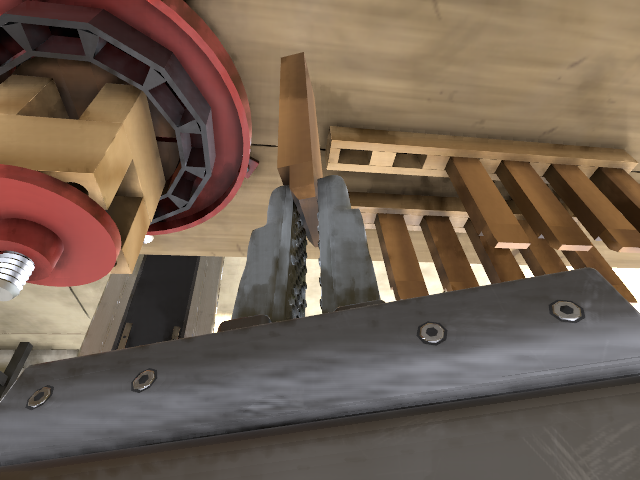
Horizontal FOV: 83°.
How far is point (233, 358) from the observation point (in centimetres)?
6.4

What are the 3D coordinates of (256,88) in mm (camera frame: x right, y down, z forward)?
(-53, -127, 303)

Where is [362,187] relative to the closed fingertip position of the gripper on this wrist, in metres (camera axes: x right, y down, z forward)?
(0.049, -0.040, 0.237)

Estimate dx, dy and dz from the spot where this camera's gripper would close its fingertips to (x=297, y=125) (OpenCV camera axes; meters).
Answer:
(-0.006, -0.034, 0.007)

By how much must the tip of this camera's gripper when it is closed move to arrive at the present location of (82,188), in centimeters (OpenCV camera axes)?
(-12.2, -1.1, 4.1)

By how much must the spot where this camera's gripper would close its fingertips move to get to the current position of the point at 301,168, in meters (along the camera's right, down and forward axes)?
(-0.004, -0.011, -0.014)

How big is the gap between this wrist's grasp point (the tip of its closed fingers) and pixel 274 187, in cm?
23.6

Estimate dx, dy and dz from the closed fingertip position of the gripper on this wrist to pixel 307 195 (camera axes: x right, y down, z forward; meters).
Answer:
(-0.001, 0.000, -0.024)

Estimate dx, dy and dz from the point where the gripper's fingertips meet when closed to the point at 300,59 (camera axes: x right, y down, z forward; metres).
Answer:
(-0.008, -0.087, 0.055)

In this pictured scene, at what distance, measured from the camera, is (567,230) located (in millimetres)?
285

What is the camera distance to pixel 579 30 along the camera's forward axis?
287 millimetres

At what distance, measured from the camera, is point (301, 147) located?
0.147 metres

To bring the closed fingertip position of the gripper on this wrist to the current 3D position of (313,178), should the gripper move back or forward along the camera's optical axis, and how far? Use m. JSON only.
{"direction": "back", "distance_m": 0.020}

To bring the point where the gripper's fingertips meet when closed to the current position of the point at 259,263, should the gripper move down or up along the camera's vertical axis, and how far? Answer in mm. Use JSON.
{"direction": "down", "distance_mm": 23}

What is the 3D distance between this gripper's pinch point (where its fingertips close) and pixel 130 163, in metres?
0.142

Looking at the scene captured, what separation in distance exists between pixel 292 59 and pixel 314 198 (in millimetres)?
123

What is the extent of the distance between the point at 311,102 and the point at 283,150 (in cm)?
6.2

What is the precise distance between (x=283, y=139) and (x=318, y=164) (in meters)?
0.020

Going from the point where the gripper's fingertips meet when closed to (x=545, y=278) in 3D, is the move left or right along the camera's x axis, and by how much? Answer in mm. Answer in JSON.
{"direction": "right", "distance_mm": 42}

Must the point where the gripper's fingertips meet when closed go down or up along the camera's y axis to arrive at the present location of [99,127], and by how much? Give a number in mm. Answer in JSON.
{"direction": "up", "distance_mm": 47}
